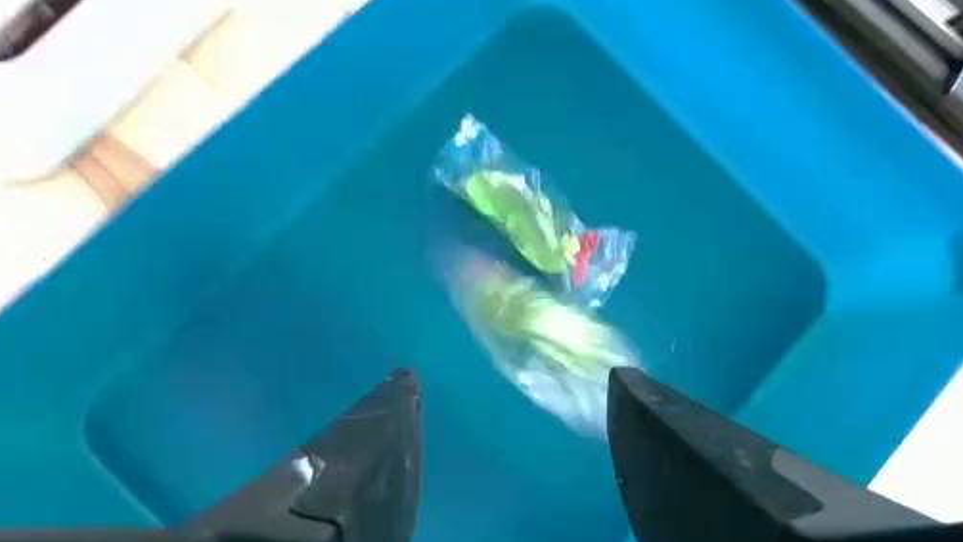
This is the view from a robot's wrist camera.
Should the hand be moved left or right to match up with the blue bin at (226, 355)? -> left
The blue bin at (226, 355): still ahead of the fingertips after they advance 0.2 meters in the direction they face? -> no
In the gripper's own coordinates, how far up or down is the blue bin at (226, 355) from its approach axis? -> down by 0.038 meters
